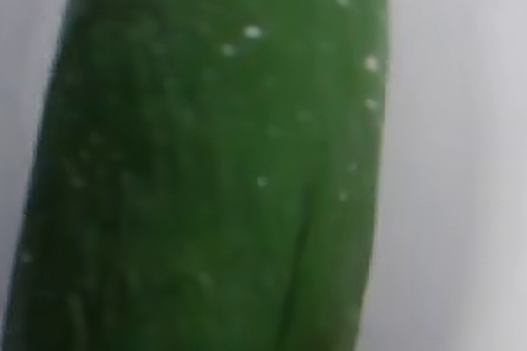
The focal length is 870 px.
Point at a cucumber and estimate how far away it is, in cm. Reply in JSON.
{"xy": [196, 254], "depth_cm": 9.0}
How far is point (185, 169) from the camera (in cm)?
9.0
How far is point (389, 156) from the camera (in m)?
0.140
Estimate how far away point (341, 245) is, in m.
0.096
